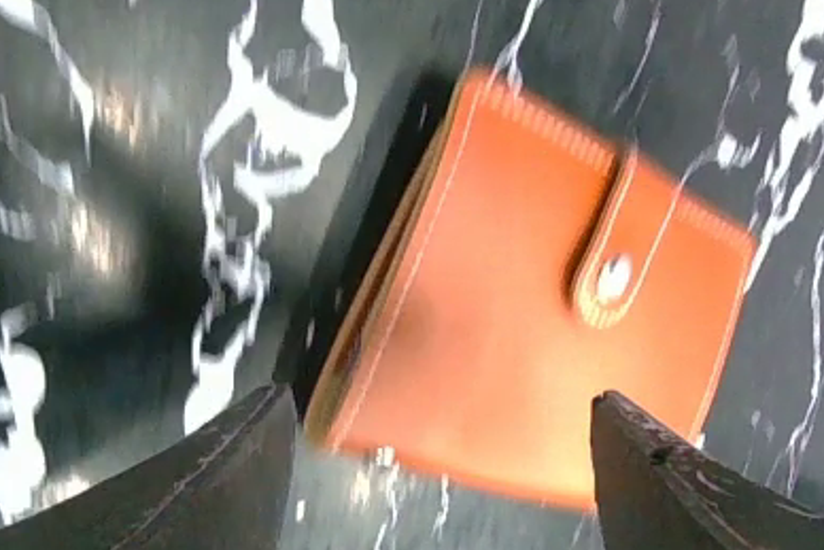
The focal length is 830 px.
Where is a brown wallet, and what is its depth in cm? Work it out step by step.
Position in the image: (546, 275)
Opposite edges: (468, 485), (632, 147)
Apparent size = √((632 − 468)² + (485 − 147)²) = 376 px
Physical size ≈ 8.3 cm
Depth = focal length × physical size ÷ apparent size = 830 × 8.3 ÷ 376 = 18.3 cm
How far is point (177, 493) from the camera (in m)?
0.091
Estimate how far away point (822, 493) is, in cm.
29.6
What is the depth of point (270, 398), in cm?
13.1
